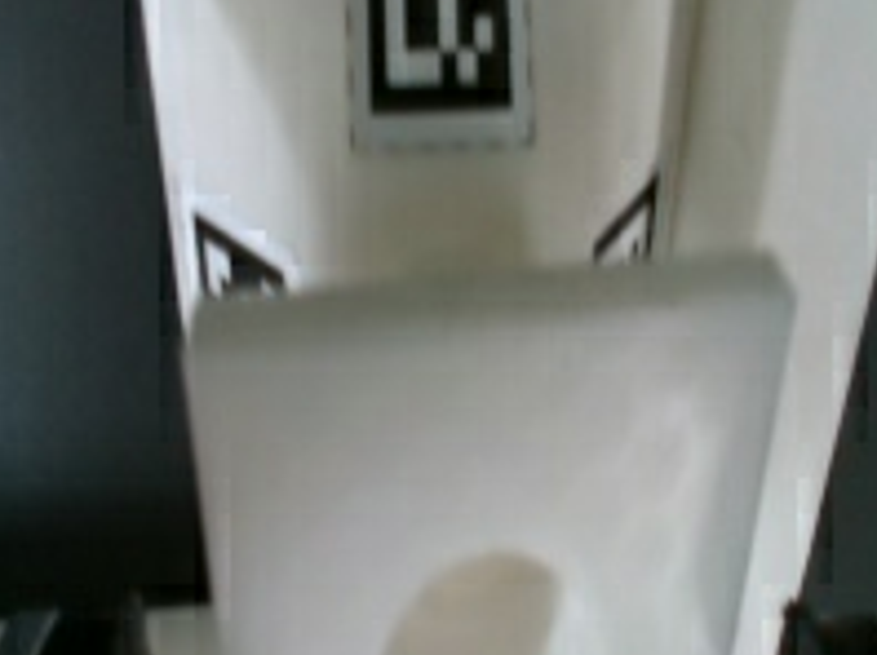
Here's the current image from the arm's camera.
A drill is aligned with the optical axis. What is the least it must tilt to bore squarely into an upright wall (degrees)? 56 degrees
